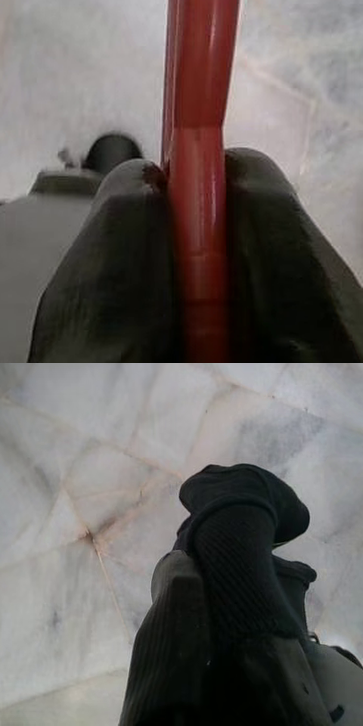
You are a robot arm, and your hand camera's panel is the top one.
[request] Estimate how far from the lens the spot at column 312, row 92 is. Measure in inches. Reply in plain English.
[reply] From where the picture was taken, the spot at column 312, row 92 is about 23.7 inches away.
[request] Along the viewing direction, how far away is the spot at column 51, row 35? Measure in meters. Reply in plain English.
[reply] From the viewpoint of this photo, the spot at column 51, row 35 is 0.594 meters away.
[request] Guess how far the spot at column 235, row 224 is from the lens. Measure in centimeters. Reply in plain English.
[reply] Measured from the camera, the spot at column 235, row 224 is 7.2 centimeters away.
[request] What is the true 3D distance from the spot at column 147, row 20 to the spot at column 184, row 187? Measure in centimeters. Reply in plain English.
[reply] The distance from the spot at column 147, row 20 to the spot at column 184, row 187 is 55.9 centimeters.
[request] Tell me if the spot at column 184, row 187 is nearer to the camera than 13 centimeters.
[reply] Yes.
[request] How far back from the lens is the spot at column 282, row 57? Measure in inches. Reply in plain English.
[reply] Along the camera's viewing axis, the spot at column 282, row 57 is 23.8 inches out.
